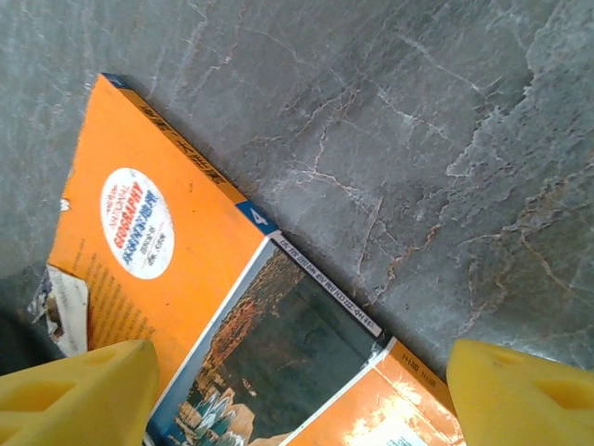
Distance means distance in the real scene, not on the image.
Euclidean distance point [499, 84] to point [341, 306] ... 76 mm
depth of point [433, 385] ... 111 mm
d(point [213, 225], point [178, 373]) ... 77 mm
measured depth of point [499, 84] ... 89 mm
measured distance point [433, 385] to point [535, 160] ... 71 mm
